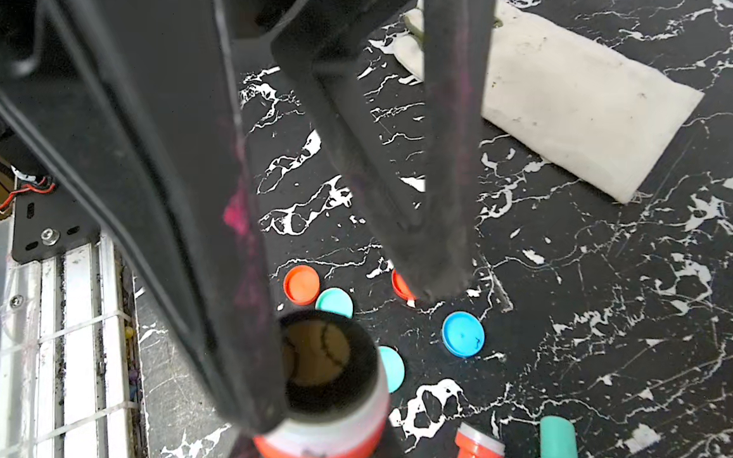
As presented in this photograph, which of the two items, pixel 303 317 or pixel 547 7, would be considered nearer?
pixel 303 317

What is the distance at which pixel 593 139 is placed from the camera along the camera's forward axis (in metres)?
0.36

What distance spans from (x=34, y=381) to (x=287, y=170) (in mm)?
234

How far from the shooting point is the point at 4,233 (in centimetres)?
33.5

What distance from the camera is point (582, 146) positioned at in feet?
1.19

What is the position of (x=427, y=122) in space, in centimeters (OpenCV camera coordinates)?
(1.1, -1.9, 8.0)

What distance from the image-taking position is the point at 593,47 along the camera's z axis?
402mm

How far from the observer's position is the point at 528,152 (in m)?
0.37

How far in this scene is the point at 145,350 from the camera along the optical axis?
302mm

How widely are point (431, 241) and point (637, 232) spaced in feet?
1.01

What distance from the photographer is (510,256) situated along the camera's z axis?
0.33 m

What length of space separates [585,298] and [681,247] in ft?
0.27

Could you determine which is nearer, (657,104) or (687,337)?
(687,337)

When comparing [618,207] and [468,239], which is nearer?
[468,239]

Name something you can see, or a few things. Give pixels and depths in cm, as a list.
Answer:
- white cloth (574, 105): 37.7 cm
- red stamp (324, 441): 7.0 cm
- loose red cap (301, 284): 31.8 cm

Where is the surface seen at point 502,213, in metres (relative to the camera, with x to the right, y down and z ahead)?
(0.103, -0.013, 0.343)

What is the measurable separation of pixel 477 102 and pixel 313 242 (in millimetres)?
267

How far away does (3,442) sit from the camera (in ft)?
0.90
